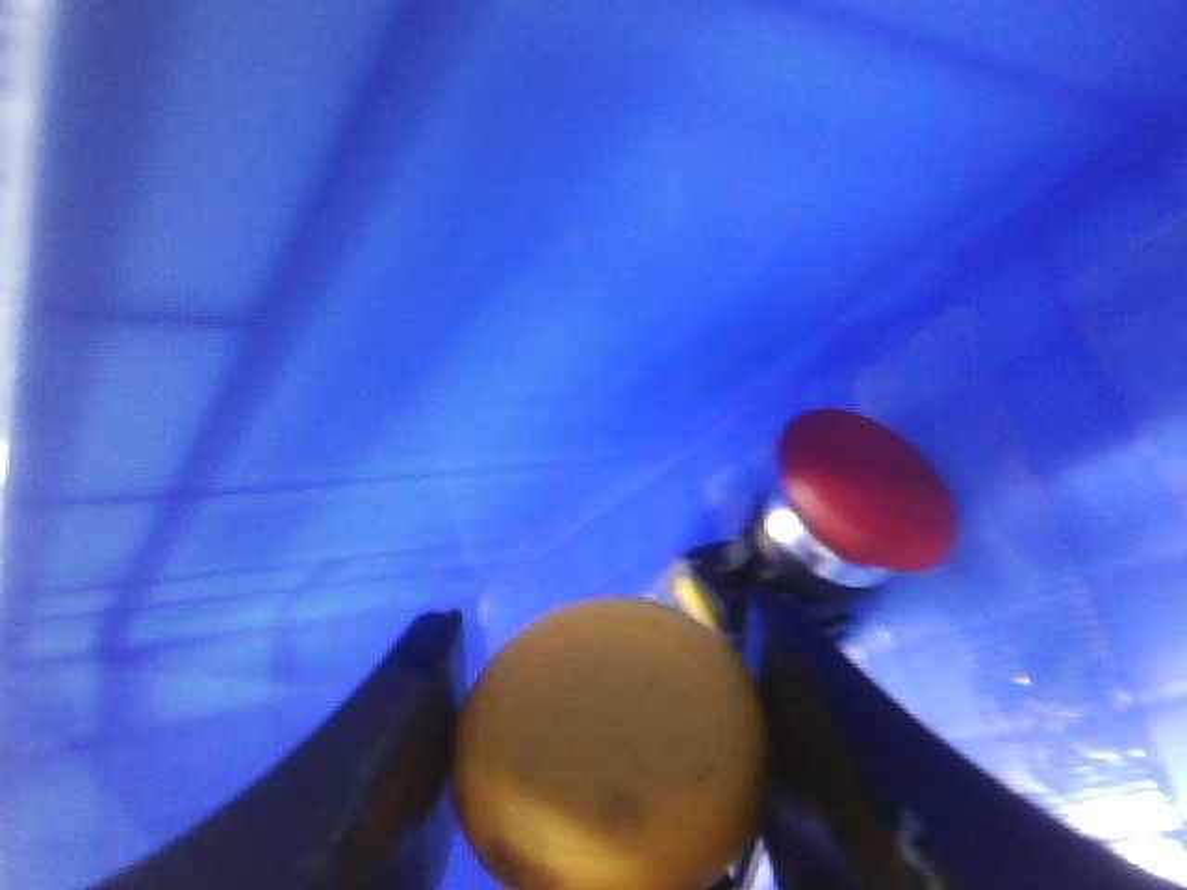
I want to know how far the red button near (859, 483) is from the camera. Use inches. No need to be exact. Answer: 7 in
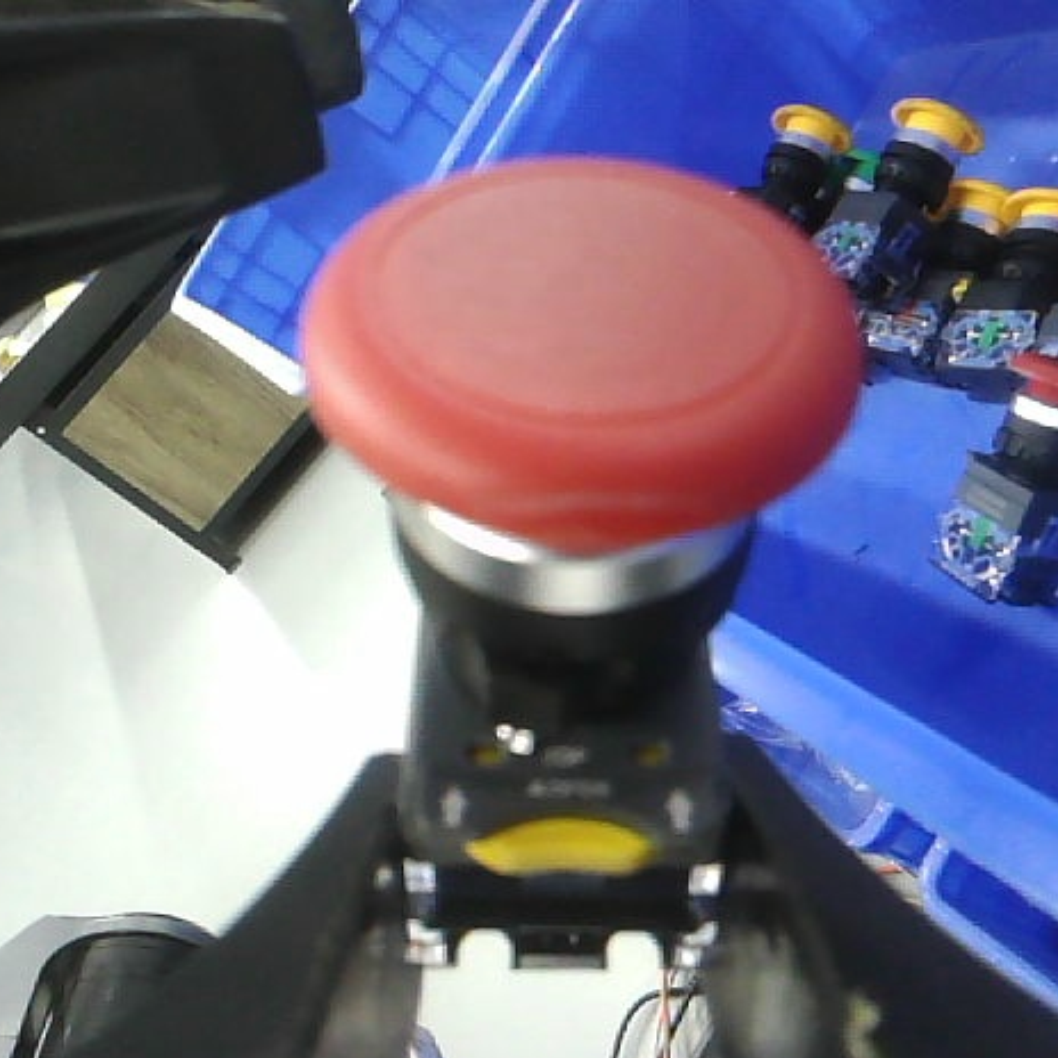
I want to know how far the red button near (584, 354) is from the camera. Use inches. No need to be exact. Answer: 3 in
